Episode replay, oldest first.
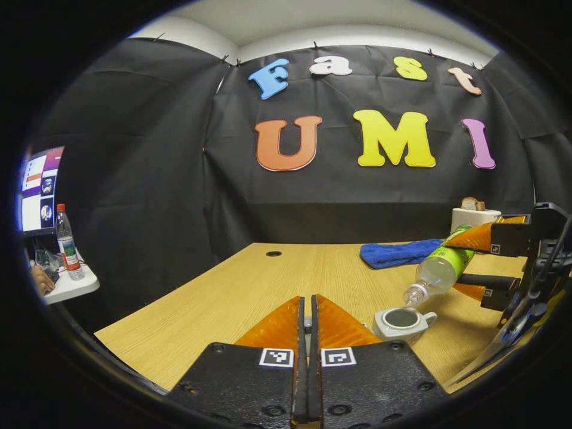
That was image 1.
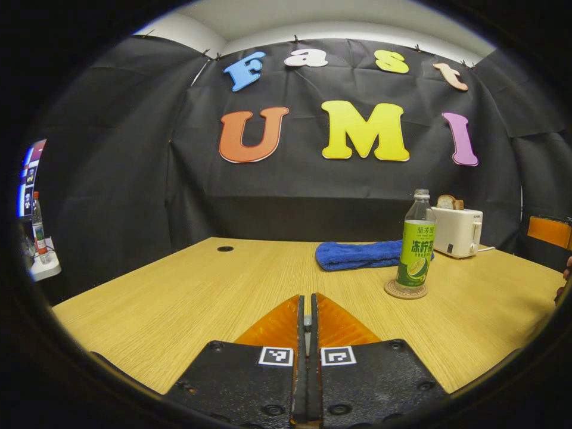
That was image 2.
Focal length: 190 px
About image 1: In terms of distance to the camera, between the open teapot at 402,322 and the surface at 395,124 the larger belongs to the surface at 395,124.
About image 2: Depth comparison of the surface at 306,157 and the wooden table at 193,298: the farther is the surface at 306,157.
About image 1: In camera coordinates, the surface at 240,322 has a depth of 258 mm.
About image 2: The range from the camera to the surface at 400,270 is 271 mm.
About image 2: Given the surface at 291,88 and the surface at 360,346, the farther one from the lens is the surface at 291,88.
